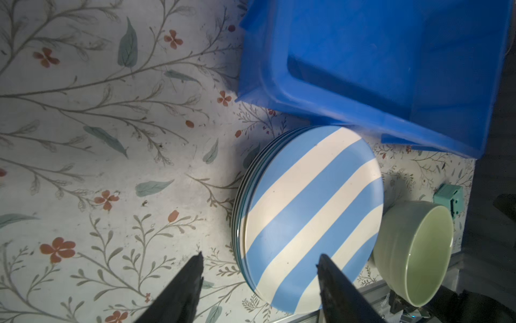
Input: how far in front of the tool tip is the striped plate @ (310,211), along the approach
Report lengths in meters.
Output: 0.099 m
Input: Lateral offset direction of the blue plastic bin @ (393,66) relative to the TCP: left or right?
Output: right
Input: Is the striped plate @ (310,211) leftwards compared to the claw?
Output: no
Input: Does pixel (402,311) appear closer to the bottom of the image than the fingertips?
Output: yes
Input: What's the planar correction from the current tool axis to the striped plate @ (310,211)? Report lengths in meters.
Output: right: 0.062 m / down: 0.052 m
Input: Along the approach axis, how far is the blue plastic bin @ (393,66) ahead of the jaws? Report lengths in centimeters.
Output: 26.2 cm
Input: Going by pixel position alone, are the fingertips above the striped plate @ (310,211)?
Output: no
